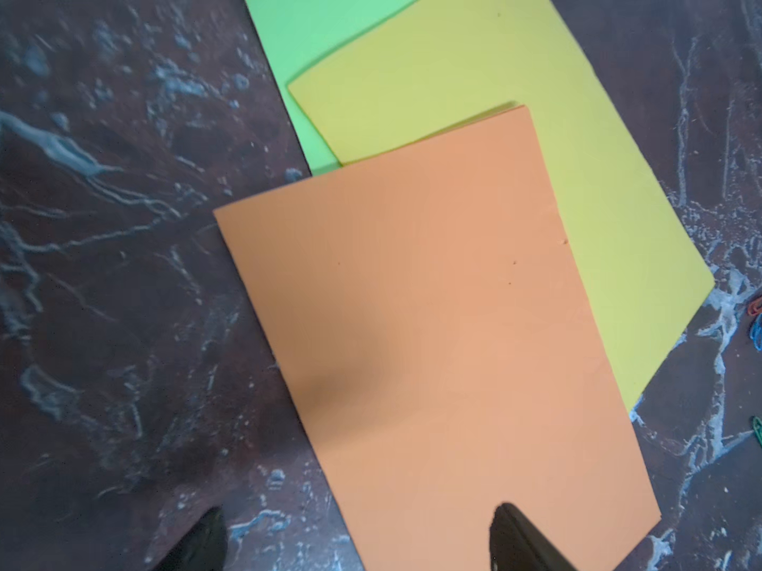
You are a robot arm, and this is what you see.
How far are the tips of the gripper jaws from the orange sheet at pixel [432, 358]?
7.2 cm
